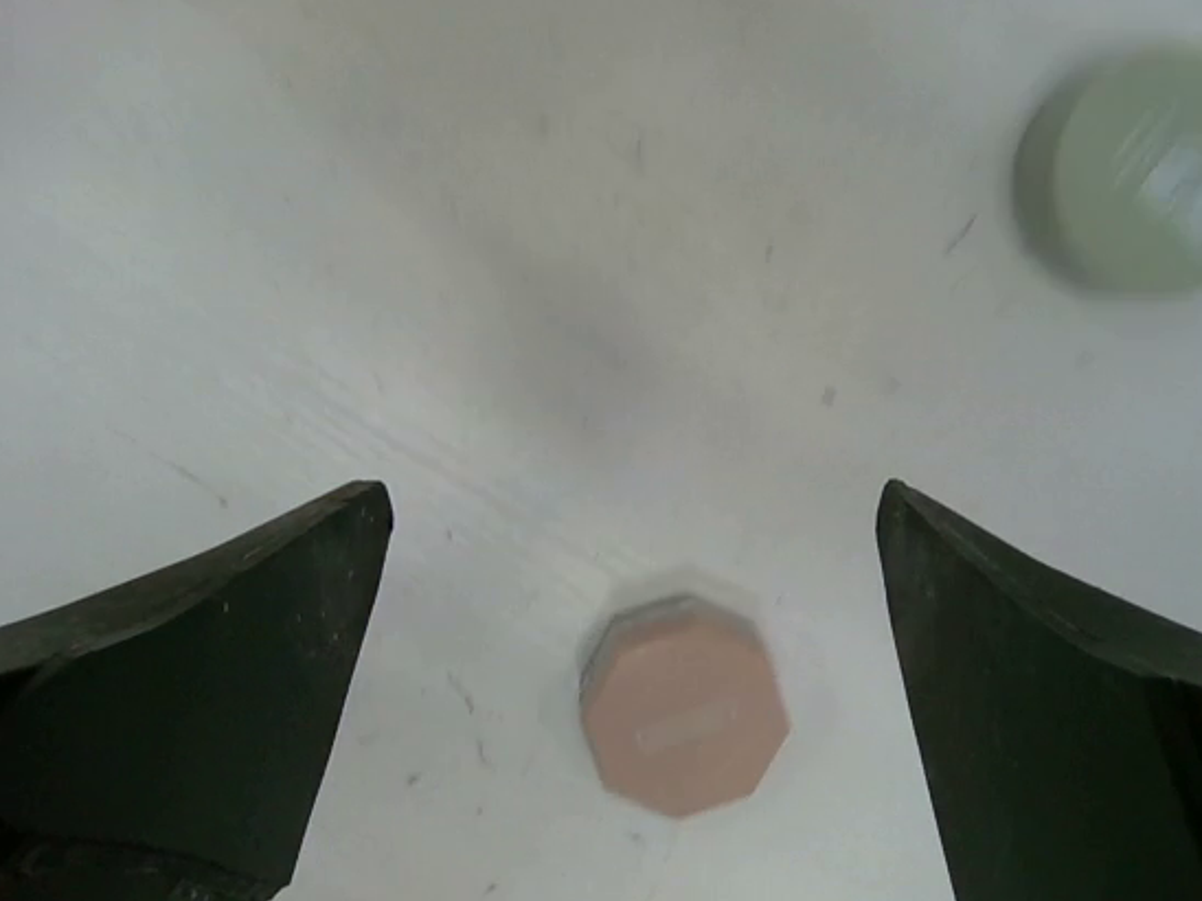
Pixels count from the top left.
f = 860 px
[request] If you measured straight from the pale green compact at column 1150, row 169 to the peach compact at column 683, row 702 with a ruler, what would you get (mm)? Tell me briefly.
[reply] The distance is about 218 mm.
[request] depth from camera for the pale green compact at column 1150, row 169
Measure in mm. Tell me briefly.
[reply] 258 mm or so.
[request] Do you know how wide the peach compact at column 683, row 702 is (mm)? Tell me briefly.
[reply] Close to 63 mm.
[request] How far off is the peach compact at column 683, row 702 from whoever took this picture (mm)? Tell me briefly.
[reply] That's 272 mm.
